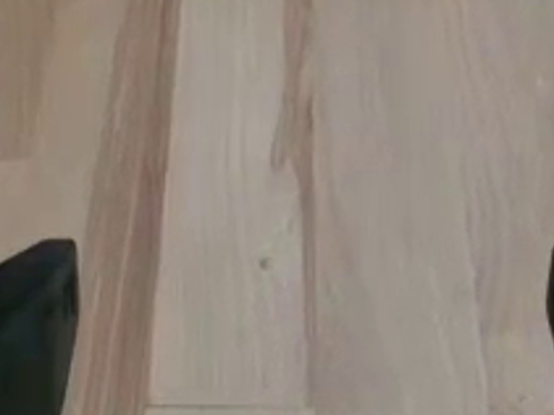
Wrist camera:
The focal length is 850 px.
Prompt: Is the spot at pixel 95,408 located more distant from the camera compared to the spot at pixel 316,109? Write 1 for yes and 0 for no.
Response: 0

Prompt: Which is further into the scene, the spot at pixel 192,374 or the spot at pixel 74,300? Answer in a sentence.
Response: When the spot at pixel 192,374 and the spot at pixel 74,300 are compared by camera distance, the farther is the spot at pixel 192,374.

Prompt: How far does the camera sit from the spot at pixel 523,208? Answer in a sentence.
Response: The distance between the lens and the spot at pixel 523,208 is 26.5cm.

Prompt: what depth is the spot at pixel 489,101 at
Answer in a sentence.
Response: Seen from the camera, the spot at pixel 489,101 lies at a depth of 28.2cm.

Prompt: Can you estimate how far the spot at pixel 523,208 is from the spot at pixel 316,109? Answer in a sentence.
Response: The distance from the spot at pixel 316,109 to the spot at pixel 523,208 is 7.3cm.

Prompt: Say the depth of the spot at pixel 332,179. Answer in a sentence.
Response: The distance from the camera to the spot at pixel 332,179 is 27.2cm.

Prompt: How far is the spot at pixel 332,179 to the spot at pixel 489,101? Answer in a sentence.
Response: The distance separating the spot at pixel 332,179 and the spot at pixel 489,101 is roughly 6.0cm.

